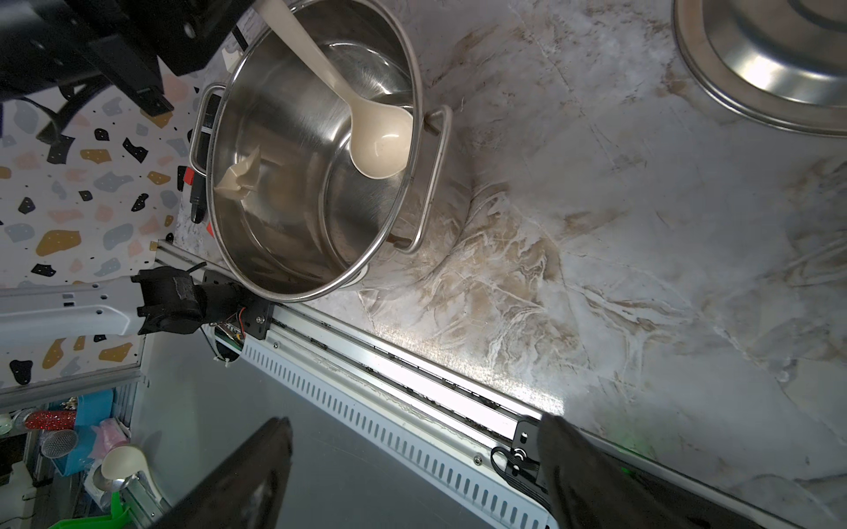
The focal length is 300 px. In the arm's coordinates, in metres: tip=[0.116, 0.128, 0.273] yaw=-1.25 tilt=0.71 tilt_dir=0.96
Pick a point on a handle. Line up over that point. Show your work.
Handle: pixel (445, 113)
Going straight down, the gripper lands at: (526, 333)
Error right in the image ≈ -0.024 m
Error up in the image ≈ 0.150 m
Image right, in the arm's axes = (cos(yaw), sin(yaw)) = (cos(-1.25), sin(-1.25)) = (0.315, -0.949)
Image up, in the arm's axes = (-sin(yaw), cos(yaw)) = (0.949, 0.315)
Move = error right × image right + error up × image up = -0.024 × (0.315, -0.949) + 0.150 × (0.949, 0.315) = (0.135, 0.070) m
Goal = tip + move = (0.116, 0.128) + (0.135, 0.070) = (0.251, 0.198) m
Length of the move = √(0.135² + 0.070²) = 0.152 m
Lined up before the move (within 0.02 m)? 0.152 ≥ 0.02, so no
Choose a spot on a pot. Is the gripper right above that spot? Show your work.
Pot: pixel (324, 228)
Going straight down, the gripper lands at: (526, 333)
Error right in the image ≈ -0.279 m
Error up in the image ≈ 0.128 m
Image right, in the arm's axes = (cos(yaw), sin(yaw)) = (cos(-1.25), sin(-1.25)) = (0.315, -0.949)
Image up, in the arm's axes = (-sin(yaw), cos(yaw)) = (0.949, 0.315)
Move = error right × image right + error up × image up = -0.279 × (0.315, -0.949) + 0.128 × (0.949, 0.315) = (0.034, 0.305) m
Goal = tip + move = (0.116, 0.128) + (0.034, 0.305) = (0.150, 0.433) m
Length of the move = √(0.034² + 0.305²) = 0.307 m
Lined up (within 0.02 m)? 0.307 ≥ 0.02, so no
